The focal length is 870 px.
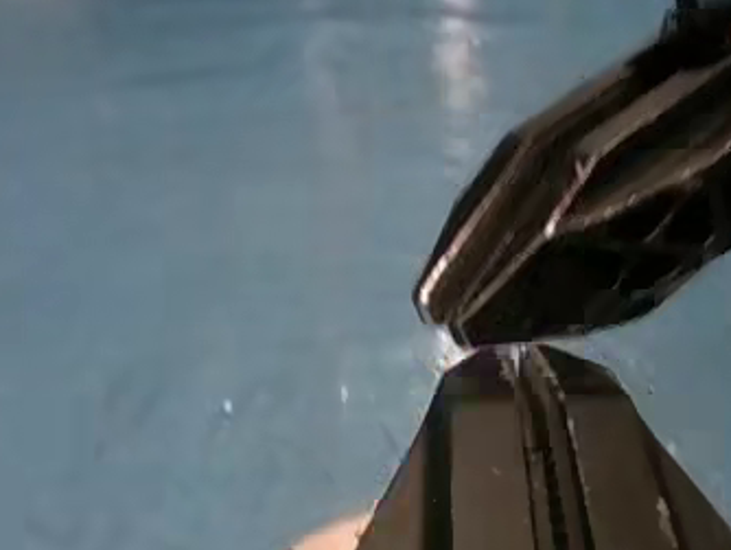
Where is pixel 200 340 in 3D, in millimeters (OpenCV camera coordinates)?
(-65, 27, 351)

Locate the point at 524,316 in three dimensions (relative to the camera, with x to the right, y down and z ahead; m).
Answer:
(0.021, 0.006, 0.112)

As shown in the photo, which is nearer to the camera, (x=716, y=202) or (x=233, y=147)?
(x=716, y=202)

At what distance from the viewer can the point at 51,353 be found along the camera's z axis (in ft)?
1.178

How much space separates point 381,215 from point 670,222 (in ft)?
1.002

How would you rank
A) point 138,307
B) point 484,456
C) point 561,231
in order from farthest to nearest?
point 138,307 > point 561,231 > point 484,456

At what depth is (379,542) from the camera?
0.070 meters

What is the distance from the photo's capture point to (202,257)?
406mm

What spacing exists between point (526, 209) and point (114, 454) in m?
0.226

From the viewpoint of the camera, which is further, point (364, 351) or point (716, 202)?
point (364, 351)

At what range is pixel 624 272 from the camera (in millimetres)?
114

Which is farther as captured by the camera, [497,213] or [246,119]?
[246,119]

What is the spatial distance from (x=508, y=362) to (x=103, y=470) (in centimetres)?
23.4

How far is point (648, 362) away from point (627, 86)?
0.178 meters

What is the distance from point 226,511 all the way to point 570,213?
0.191 meters

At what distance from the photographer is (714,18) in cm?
13.4

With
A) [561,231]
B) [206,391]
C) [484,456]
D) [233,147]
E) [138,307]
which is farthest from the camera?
[233,147]

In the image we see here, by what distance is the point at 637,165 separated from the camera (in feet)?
0.374

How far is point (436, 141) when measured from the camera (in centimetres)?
46.9

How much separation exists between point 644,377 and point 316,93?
0.326m

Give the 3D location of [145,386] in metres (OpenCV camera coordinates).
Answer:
(-0.082, 0.042, 0.331)

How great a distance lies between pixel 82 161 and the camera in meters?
0.516

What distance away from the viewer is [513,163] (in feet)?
0.395
